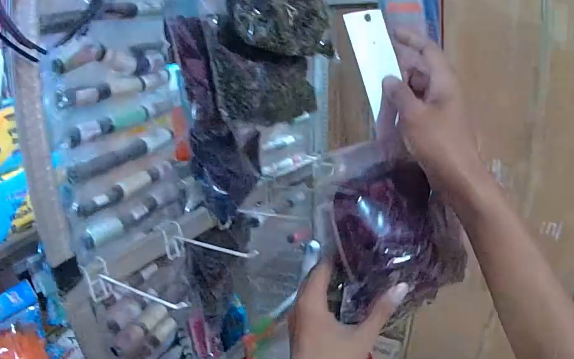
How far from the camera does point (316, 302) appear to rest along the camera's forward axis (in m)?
0.319

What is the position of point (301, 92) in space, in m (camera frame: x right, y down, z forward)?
(0.018, -0.108, 0.470)

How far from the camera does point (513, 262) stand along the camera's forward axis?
0.242 metres

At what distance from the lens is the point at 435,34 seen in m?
0.517

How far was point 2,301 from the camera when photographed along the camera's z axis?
0.483m

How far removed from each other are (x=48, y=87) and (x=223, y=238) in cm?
33.8

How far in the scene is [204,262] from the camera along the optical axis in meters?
0.555

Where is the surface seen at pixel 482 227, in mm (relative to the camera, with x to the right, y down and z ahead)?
(147, 32, 261)

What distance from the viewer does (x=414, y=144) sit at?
284 millimetres

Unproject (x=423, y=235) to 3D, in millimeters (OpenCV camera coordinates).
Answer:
(117, 45, 312)

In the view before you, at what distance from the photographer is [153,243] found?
1.577 feet

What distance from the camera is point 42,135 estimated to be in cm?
31.1

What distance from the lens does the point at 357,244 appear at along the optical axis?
0.306 metres
